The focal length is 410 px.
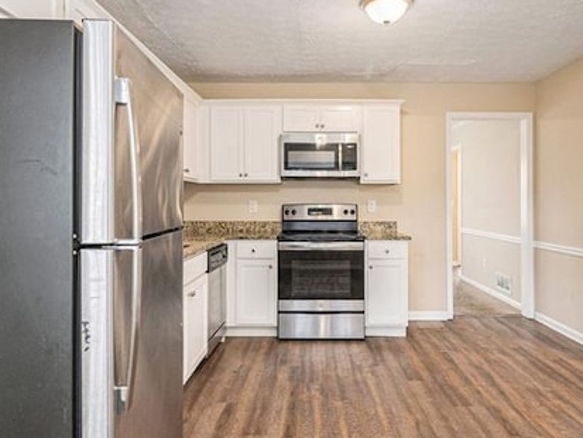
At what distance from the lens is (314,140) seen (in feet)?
13.1

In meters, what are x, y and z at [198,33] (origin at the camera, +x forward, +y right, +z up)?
(3.02, -0.68, 1.37)

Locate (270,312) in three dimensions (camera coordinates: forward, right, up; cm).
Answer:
(386, -19, -86)

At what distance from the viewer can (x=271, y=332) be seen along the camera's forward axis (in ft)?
12.9

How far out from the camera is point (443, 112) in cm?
427

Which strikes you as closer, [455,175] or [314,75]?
[314,75]

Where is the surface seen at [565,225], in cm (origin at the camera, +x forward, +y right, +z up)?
(378, 255, -6)

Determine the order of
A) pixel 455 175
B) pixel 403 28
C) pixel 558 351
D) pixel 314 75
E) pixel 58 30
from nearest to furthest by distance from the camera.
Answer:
pixel 58 30 → pixel 403 28 → pixel 558 351 → pixel 314 75 → pixel 455 175

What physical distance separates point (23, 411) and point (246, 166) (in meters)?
3.14

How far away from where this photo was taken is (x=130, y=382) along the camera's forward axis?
1.26 metres

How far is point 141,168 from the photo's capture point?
1321 millimetres

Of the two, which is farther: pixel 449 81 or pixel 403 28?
pixel 449 81

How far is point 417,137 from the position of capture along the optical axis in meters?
4.28

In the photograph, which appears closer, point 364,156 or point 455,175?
point 364,156

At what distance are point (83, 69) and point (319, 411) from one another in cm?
220

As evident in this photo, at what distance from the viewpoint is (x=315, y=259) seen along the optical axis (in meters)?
3.76

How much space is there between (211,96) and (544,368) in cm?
386

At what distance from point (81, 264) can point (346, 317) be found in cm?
293

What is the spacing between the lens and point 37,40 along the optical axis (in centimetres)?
110

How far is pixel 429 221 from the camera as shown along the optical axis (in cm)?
430

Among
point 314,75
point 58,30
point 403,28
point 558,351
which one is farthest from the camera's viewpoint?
point 314,75

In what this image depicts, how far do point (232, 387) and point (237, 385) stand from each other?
0.18 feet

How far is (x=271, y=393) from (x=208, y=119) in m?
2.57
